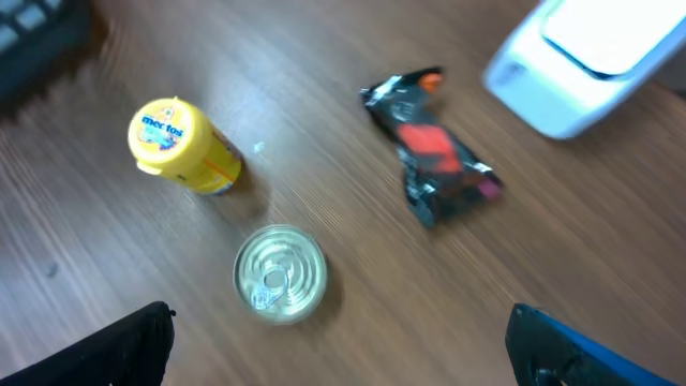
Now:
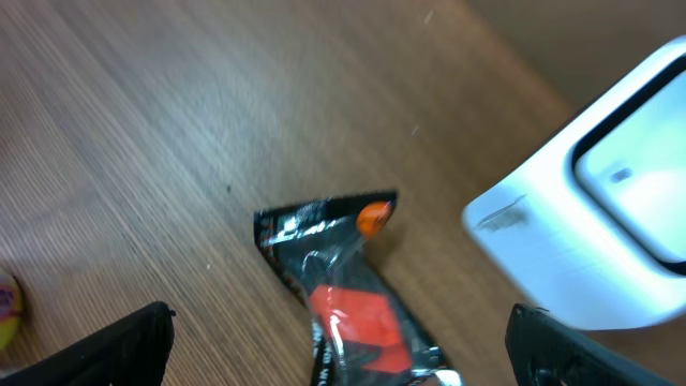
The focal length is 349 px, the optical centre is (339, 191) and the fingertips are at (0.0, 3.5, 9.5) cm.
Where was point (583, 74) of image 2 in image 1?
out of view
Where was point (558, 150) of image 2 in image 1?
[532, 19]
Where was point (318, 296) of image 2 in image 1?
[402, 129]
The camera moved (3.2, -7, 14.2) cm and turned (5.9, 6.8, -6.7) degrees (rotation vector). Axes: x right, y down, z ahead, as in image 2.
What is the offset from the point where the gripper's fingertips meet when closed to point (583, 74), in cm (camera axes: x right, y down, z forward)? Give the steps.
In image 1: out of view, so can't triangulate
Depth ≈ 23.5 cm
Right of the camera ≈ 16.6 cm
Down from the camera ≈ -8.0 cm
From the fingertips = (right, down, depth) − fingertips = (16.6, -8.0, 23.5) − (0.0, 3.5, 9.5) = (16.6, -11.5, 14.0) cm
Between the fingers? no
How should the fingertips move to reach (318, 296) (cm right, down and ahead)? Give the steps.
In image 1: (402, 129)
Lens distortion: small
Without the rotation = (402, 129) rotated by (-5.9, -6.8, 6.7) degrees = (364, 171)
Shift in y = 171 − 296 = -125 px
Pixels from centre = 171 − 191 = -20 px
Depth = (focal length × move down − pixels from centre × move ahead) ÷ shift = (349 × (-7) − (-20) × 14.2) ÷ (-125) = (-2443 − (-284)) ÷ (-125) = -2159 ÷ (-125) = 17.3 cm
Right of the camera = (x − centre x) × depth ÷ focal length = (318 − 339) × 17.3 ÷ 349 = -1.0 cm
Down from the camera = (y − centre y) × depth ÷ focal length = (296 − 191) × 17.3 ÷ 349 = 5.2 cm
From the fingertips = (right, down, depth) − fingertips = (-1.0, 5.2, 17.3) − (0.0, 3.5, 9.5) = (-1.0, 1.7, 7.8) cm
Between the fingers? no
